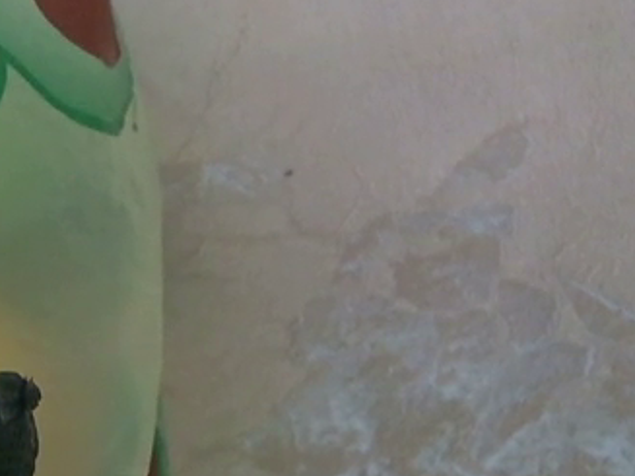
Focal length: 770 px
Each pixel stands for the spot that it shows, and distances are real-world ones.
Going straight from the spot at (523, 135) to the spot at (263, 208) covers 8 centimeters.
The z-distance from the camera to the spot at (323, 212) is 21 centimeters.
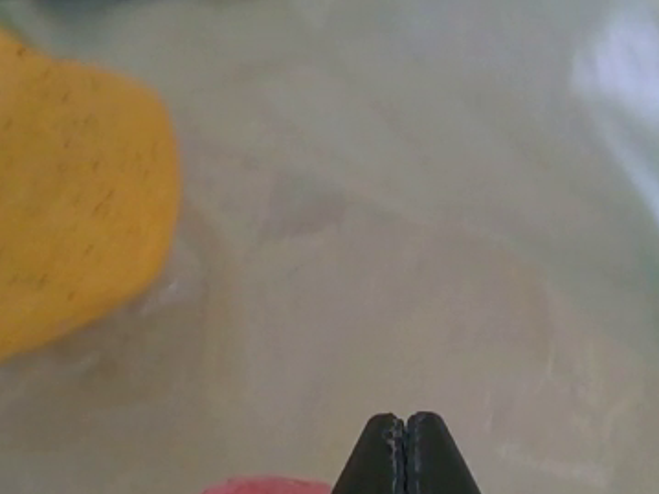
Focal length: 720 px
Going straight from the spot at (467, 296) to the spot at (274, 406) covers 6 centimeters.
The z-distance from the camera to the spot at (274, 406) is 18 centimeters.
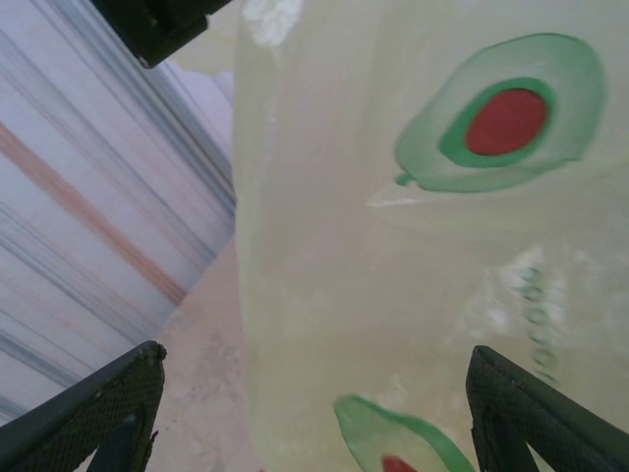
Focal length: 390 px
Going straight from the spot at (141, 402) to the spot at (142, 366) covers 1 centimeter.
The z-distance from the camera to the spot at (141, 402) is 10 centimeters.
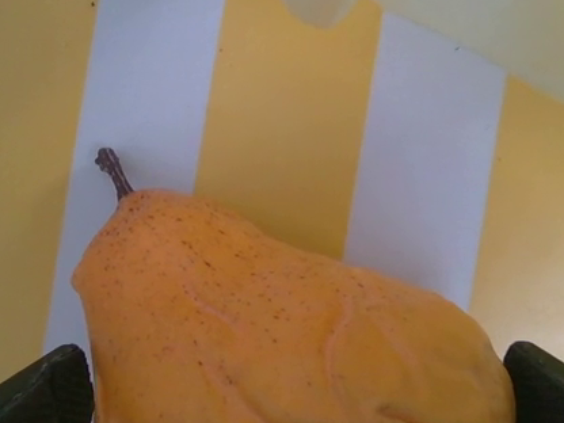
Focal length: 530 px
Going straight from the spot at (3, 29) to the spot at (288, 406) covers 10 centimeters.
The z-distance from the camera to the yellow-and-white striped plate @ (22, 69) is 12 centimeters.
